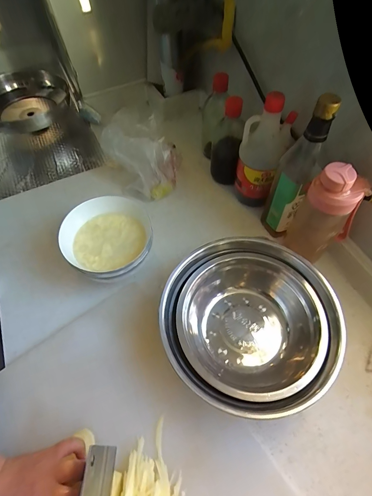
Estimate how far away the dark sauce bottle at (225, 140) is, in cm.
56.2
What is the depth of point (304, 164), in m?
0.423
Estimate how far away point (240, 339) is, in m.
0.385
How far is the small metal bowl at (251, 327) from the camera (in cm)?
42.9
